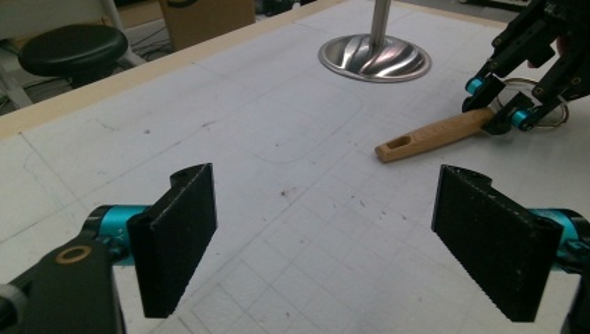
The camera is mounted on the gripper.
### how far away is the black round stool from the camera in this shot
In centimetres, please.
90.2 cm

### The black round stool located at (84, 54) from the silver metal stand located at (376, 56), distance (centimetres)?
92.0 cm

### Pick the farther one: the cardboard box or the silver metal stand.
the cardboard box

